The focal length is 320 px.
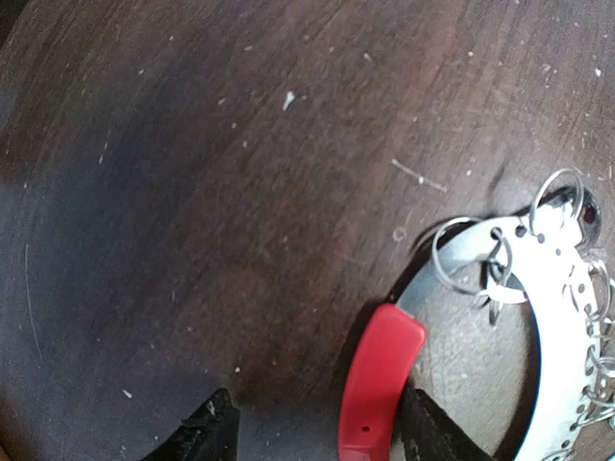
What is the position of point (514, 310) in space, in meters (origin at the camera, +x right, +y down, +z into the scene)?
(0.063, 0.022, 0.088)

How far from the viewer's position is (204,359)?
0.322ft

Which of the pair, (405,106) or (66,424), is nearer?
(405,106)

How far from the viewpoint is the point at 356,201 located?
0.295 feet

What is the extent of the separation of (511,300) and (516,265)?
11 millimetres

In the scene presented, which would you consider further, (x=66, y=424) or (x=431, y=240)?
(x=66, y=424)

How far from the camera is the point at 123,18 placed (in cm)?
9.0

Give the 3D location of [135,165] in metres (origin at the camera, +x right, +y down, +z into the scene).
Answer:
(-0.061, -0.025, 0.094)

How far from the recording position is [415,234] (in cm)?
8.9

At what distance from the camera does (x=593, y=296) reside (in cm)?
8.4

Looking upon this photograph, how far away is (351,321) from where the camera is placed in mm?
93

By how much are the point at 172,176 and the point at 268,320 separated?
5.4cm

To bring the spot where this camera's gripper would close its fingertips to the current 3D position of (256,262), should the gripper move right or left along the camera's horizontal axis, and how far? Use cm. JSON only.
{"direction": "left", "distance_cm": 1.9}

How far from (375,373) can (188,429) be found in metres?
0.054

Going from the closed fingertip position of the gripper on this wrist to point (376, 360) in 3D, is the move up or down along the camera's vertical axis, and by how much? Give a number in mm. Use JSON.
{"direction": "up", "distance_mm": 17}

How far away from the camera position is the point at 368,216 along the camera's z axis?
9.0 centimetres

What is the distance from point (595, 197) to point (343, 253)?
0.091 m

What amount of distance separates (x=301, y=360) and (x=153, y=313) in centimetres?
5.2

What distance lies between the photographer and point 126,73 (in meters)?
0.092

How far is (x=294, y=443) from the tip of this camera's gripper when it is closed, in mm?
22

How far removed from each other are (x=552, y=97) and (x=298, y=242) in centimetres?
9.8

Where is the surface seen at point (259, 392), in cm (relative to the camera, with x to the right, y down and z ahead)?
(-1.9, 5.0, 9.7)

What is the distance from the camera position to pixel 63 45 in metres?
0.093

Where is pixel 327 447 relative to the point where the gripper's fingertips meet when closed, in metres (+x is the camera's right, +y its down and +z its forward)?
(0.003, 0.020, 0.004)

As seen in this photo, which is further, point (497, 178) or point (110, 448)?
point (110, 448)
